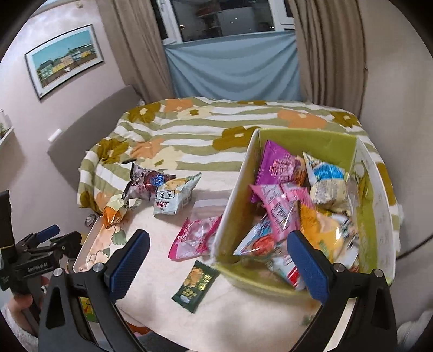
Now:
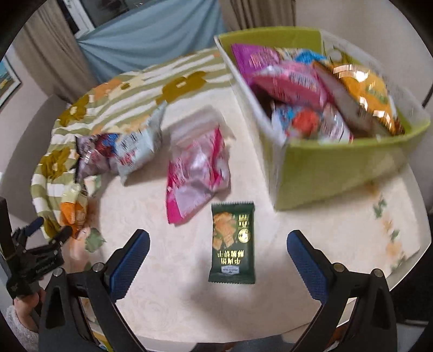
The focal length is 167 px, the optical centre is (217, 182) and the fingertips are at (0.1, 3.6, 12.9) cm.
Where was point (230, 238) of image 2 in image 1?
[194, 284]
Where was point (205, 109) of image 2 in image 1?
[225, 194]
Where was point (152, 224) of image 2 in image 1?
[159, 252]
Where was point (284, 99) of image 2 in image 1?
[269, 217]
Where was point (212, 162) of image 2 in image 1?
[205, 238]
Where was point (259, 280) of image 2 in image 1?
[196, 313]
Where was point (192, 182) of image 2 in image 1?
[188, 244]
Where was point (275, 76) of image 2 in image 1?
[269, 199]
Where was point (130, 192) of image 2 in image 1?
[156, 223]
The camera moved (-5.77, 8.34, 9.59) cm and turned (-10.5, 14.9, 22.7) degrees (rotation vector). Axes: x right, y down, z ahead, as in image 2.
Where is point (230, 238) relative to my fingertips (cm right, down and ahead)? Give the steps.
Same point in image 1: (194, 284)
Lens distortion: too large to triangulate
Depth ≈ 17.3 cm
Right of the camera ≈ 1.4 cm
Down from the camera ≈ 6.1 cm
Offset = (right, down, depth) - fingertips = (1.4, 6.1, 17.3) - (0.1, 3.6, 12.9) = (1.3, 2.5, 4.4) cm
If I closed now, would that point be between the fingertips? no
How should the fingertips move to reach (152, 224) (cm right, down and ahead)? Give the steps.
Same point in image 1: (159, 252)
Lens distortion: too large to triangulate
Depth ≈ 20.4 cm
Right of the camera ≈ -8.6 cm
Down from the camera ≈ 5.4 cm
Offset = (right, down, depth) - fingertips = (-8.6, 5.4, 20.4) - (0.1, 3.6, 12.9) = (-8.7, 1.8, 7.5) cm
If I closed now, would that point be between the fingertips? no
